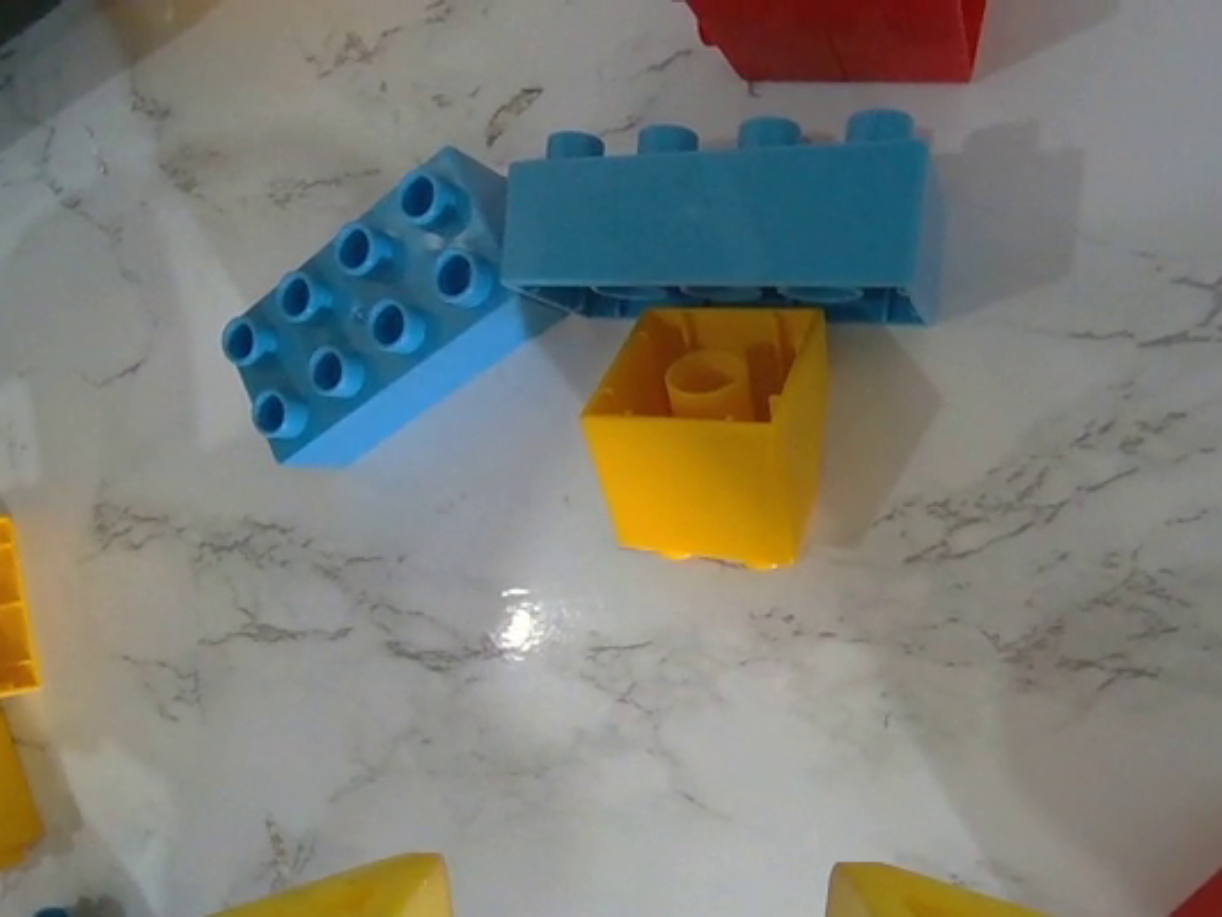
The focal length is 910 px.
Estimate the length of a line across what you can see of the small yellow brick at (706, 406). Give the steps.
Real span ≈ 4.2 cm
Endpoints: (706, 308), (706, 558)
Span in the image = 558 - 308 = 250 px
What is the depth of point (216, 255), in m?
0.208
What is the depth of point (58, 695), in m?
0.240
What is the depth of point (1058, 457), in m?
0.141
